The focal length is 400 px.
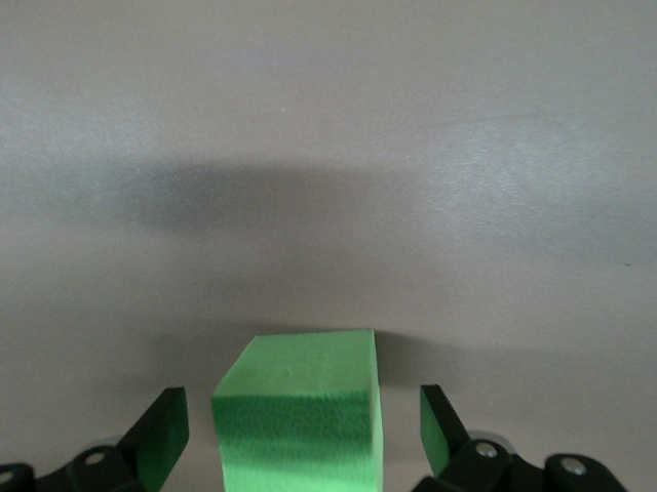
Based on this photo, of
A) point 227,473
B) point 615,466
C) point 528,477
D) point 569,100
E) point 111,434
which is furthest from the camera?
point 111,434

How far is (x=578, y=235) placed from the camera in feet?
0.600

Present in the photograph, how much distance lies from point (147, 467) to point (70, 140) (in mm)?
162

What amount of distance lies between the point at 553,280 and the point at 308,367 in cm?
12.2

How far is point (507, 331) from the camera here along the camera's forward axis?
0.630 ft

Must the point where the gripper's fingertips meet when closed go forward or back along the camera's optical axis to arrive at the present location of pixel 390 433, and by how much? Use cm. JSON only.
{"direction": "forward", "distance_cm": 4.1}

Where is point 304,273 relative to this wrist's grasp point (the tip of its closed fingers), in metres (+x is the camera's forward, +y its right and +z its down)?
(0.032, -0.002, -0.047)

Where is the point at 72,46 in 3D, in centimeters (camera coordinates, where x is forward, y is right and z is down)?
(19.0, -12.5, -9.7)

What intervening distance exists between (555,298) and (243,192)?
15.8 centimetres

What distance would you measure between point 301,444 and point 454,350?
93 mm

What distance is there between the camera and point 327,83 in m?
0.183

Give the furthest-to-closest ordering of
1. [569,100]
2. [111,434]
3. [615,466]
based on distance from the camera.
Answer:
[111,434], [615,466], [569,100]

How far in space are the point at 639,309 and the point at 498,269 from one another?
6.8 centimetres

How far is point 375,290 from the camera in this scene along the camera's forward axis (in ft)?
0.638

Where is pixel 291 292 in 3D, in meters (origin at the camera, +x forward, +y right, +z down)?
(0.198, -0.020, 0.022)

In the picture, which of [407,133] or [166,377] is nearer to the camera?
[407,133]

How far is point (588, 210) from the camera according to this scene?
181 millimetres

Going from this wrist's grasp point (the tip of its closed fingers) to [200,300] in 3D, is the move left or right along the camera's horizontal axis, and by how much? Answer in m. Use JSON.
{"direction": "left", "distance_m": 0.056}

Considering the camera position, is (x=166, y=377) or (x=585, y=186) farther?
(x=166, y=377)

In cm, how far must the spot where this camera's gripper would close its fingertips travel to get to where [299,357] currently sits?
1.5

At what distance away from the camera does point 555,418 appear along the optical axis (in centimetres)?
19.6

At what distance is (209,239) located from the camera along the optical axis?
198 millimetres

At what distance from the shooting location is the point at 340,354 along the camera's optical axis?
17.1cm

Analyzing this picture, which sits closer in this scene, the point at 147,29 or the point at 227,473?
the point at 227,473

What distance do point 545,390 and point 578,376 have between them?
0.055ft

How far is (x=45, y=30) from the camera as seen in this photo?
19.0 cm

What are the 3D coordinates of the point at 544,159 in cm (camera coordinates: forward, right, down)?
(18.0, 9.7, -4.0)
